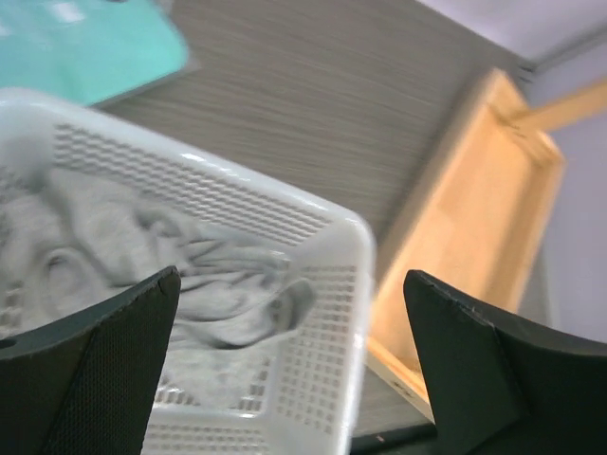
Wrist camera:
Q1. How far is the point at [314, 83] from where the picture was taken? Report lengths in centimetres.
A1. Maybe 52.1cm.

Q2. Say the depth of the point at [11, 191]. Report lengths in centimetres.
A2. Somewhere near 28.1cm.

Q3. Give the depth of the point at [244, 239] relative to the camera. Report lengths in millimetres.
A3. The point at [244, 239] sits about 429mm away.

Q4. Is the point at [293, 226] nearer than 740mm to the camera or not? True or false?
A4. true

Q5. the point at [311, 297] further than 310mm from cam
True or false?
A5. true

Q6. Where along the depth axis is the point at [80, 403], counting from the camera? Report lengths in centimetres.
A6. It's roughly 8.1cm from the lens.

